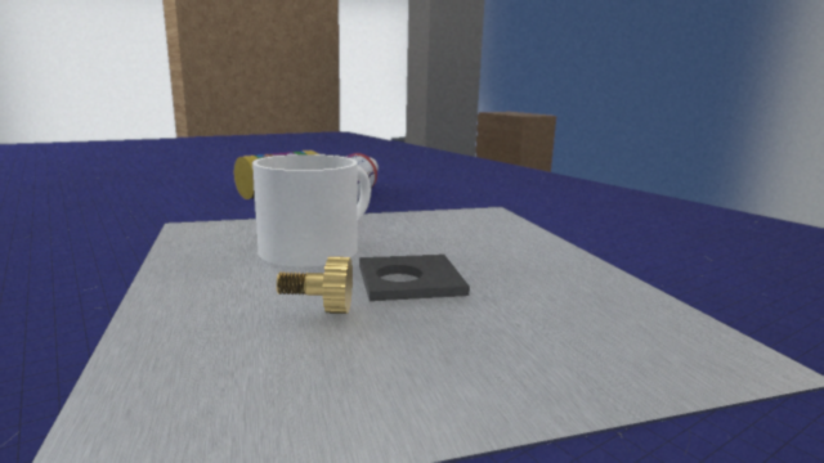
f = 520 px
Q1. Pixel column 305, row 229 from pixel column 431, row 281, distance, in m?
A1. Roughly 0.116 m

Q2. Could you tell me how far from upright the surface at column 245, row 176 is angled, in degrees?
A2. Roughly 0 deg

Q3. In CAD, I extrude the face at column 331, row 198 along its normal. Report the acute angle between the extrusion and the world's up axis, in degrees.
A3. Roughly 90 deg

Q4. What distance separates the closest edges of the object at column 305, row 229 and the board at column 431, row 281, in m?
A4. Roughly 0.020 m

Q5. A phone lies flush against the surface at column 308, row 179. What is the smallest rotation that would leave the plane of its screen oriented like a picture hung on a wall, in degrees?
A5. Roughly 0 deg

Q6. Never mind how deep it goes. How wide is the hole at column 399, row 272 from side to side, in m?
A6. Roughly 0.037 m

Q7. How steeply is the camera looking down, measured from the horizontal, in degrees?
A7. Roughly 16 deg

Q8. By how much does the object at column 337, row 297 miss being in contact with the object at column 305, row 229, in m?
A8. Roughly 0.071 m

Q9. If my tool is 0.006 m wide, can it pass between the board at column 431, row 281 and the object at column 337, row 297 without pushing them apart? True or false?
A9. True

